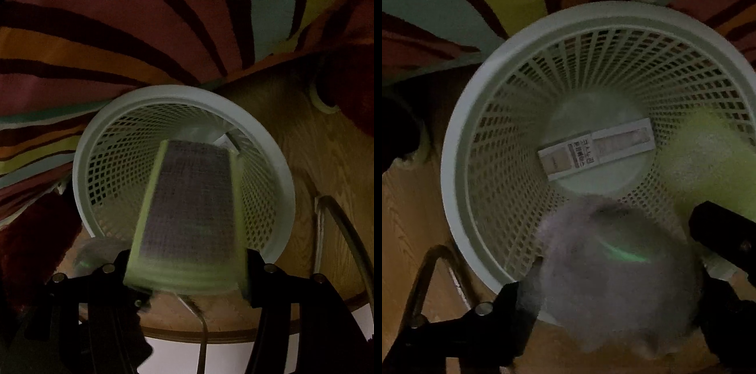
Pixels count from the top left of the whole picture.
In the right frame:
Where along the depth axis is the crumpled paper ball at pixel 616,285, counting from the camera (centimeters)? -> The camera is 7.9 centimeters from the crumpled paper ball at pixel 616,285.
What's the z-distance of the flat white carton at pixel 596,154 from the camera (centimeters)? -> Looks like 34.6 centimeters.
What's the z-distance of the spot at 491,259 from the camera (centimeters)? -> Close to 17.3 centimeters.
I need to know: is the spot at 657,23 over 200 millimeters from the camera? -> no
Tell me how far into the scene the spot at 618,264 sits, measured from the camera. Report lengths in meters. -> Maybe 0.082 meters.
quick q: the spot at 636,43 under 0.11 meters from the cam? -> no
